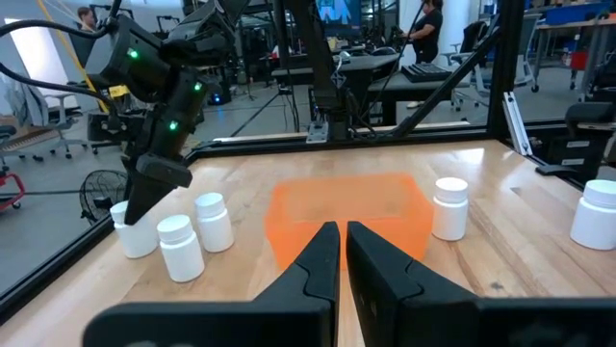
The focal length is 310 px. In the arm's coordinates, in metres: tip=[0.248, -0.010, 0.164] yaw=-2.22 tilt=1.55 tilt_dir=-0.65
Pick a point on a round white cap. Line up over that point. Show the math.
Round white cap: at (452, 187)
Spot straight below the gripper: below the image
Error right in the image ≈ 0.150 m
Error up in the image ≈ 0.244 m
Image right, in the arm's axes = (cos(yaw), sin(yaw)) = (cos(-2.22), sin(-2.22)) = (-0.605, -0.797)
Image up, in the arm's axes = (-sin(yaw), cos(yaw)) = (0.797, -0.605)
Move = error right × image right + error up × image up = 0.150 × (-0.605, -0.797) + 0.244 × (0.797, -0.605) = (0.104, -0.267) m
Goal = tip + move = (0.248, -0.010) + (0.104, -0.267) = (0.352, -0.277) m
Distance to move = √(0.104² + (-0.267)²) = 0.287 m
Already lined up (within 0.02 m)? 0.287 ≥ 0.02, so no
